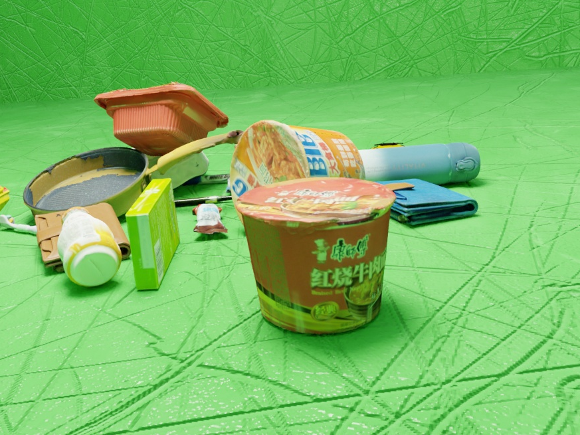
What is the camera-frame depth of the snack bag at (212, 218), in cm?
82.2
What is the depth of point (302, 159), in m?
0.704
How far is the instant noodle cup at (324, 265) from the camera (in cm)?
54.7
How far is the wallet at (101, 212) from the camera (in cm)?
77.7
